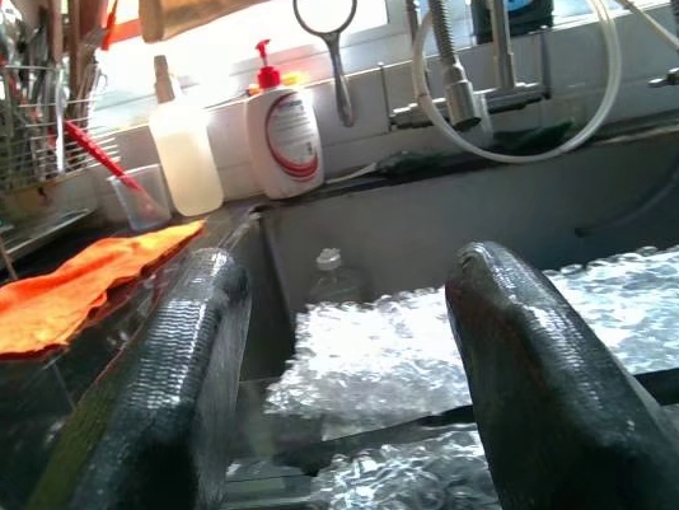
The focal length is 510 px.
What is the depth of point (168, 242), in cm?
53.7
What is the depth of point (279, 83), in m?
0.628
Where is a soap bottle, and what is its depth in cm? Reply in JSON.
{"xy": [286, 135], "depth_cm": 62.3}
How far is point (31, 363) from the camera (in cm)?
33.4
